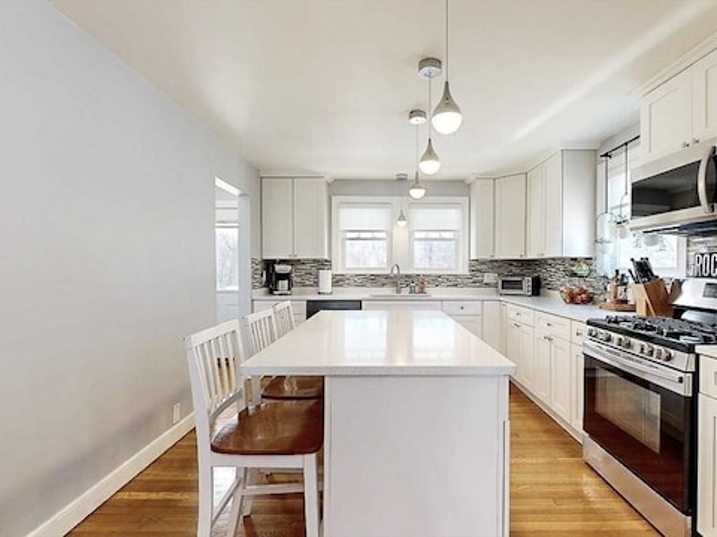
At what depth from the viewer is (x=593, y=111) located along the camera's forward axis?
313 centimetres

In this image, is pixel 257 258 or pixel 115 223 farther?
pixel 257 258

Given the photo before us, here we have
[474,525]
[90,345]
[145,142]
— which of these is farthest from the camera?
[145,142]

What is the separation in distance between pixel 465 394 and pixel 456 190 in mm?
4411

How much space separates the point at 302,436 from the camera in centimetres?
173

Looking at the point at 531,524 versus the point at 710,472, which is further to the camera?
the point at 531,524

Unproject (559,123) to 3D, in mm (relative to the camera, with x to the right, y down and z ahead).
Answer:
(1491, -1079, 3403)

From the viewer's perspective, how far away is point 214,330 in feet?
6.20

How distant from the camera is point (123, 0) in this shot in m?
2.02

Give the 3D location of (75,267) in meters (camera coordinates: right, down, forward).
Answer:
(-1.28, 0.00, 2.24)

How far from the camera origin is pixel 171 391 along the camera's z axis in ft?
10.4

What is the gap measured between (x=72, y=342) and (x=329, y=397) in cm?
133

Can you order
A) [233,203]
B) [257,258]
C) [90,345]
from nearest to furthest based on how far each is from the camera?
1. [90,345]
2. [257,258]
3. [233,203]

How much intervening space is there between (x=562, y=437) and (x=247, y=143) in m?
3.44

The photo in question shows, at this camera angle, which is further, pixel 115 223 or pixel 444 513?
pixel 115 223

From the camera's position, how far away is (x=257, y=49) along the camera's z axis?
2.40 metres

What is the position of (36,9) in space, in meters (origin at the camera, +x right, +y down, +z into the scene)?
(-1.30, -1.05, 2.01)

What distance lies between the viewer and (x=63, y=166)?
2175 mm

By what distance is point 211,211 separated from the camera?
3832 mm

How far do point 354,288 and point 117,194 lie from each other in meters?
3.45

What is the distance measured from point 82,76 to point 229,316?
4.53 m

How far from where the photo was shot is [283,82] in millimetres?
2814

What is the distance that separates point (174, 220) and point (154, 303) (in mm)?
596
